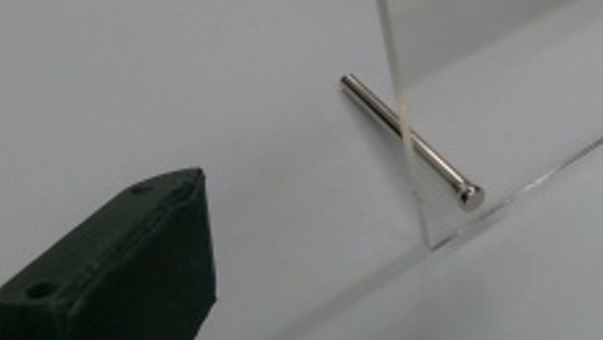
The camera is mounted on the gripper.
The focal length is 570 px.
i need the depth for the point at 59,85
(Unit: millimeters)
Somewhere near 219 millimeters.
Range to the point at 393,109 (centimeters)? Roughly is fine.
I'd estimate 19 centimeters.
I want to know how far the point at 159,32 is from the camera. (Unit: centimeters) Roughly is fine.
About 23 centimeters from the camera.
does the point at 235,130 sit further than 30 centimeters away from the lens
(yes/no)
No
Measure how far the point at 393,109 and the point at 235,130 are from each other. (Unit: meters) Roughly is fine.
Roughly 0.05 meters.
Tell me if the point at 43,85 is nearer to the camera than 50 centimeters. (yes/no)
Yes
